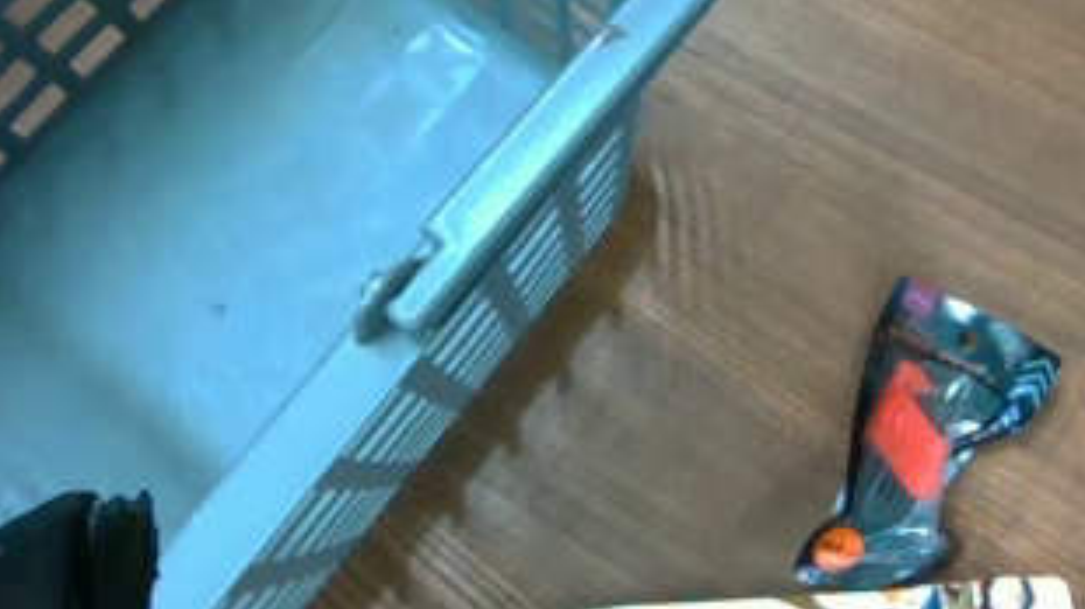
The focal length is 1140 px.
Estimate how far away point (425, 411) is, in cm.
38.6
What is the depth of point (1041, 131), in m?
0.56
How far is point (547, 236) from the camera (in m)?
0.38
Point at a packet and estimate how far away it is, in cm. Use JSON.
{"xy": [957, 383], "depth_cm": 49.8}
